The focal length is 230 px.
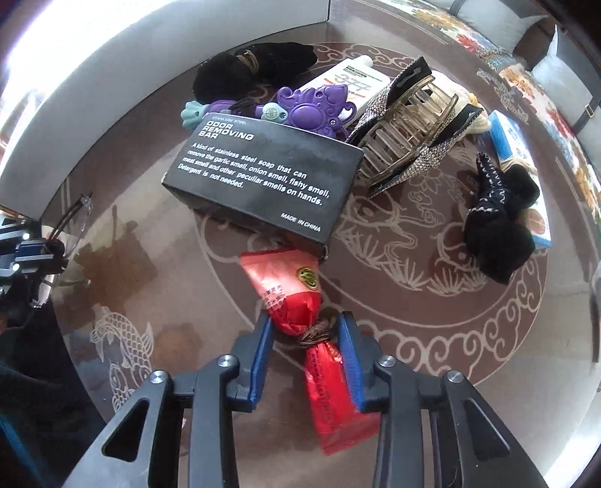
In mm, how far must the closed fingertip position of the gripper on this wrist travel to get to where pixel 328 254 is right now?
41

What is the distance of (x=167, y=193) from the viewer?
0.476 ft

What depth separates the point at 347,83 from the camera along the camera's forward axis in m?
0.145

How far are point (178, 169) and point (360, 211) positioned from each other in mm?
114

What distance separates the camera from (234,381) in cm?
7.0

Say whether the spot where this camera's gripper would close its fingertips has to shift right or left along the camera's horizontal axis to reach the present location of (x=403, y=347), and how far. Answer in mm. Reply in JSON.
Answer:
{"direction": "right", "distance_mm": 61}

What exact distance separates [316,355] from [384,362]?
0.119 feet

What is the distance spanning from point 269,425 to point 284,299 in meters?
0.090

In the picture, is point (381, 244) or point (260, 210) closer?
point (260, 210)

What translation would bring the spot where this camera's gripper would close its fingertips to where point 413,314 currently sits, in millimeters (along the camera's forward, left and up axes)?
(1, -67, 1)

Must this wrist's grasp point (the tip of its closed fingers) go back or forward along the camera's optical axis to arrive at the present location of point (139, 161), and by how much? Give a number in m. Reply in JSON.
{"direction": "forward", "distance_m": 0.022}

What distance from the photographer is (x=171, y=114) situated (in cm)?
16.0

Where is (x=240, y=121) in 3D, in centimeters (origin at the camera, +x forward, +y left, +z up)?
(11.5, 3.7, 8.0)

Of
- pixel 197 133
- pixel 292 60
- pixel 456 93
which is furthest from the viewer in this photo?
pixel 292 60

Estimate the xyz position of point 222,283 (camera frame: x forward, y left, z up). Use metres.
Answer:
(0.134, 0.049, -0.016)

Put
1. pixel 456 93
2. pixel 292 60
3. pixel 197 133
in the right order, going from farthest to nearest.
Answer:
pixel 292 60, pixel 197 133, pixel 456 93

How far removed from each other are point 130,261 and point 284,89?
0.163 metres

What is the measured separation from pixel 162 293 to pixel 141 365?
6.0cm

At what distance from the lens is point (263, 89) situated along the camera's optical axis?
162 mm

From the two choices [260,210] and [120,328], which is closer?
[260,210]

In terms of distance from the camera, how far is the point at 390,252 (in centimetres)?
13.7

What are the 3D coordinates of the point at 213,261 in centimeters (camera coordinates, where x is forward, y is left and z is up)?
(13.6, 5.6, -0.3)

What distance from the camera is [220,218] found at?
0.442 feet

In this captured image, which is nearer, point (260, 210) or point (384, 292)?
point (260, 210)

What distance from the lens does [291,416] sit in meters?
0.120

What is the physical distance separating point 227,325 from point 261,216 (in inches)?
2.76

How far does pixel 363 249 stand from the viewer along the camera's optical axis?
13.7 centimetres
